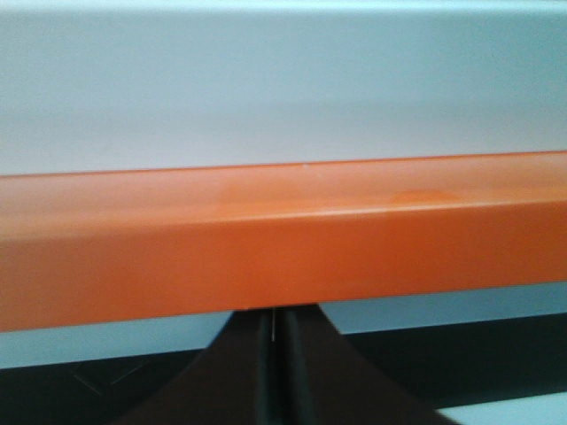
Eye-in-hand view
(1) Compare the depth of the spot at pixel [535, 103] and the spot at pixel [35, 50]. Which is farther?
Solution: Farther: the spot at pixel [535, 103]
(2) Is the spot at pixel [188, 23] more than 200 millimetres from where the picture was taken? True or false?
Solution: false
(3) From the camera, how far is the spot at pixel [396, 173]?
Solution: It's 104 millimetres away.
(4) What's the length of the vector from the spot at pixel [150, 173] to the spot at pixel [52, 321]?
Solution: Around 38 millimetres.
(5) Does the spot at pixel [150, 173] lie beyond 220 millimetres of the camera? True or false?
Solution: false
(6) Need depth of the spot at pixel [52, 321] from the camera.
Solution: Depth: 88 millimetres.
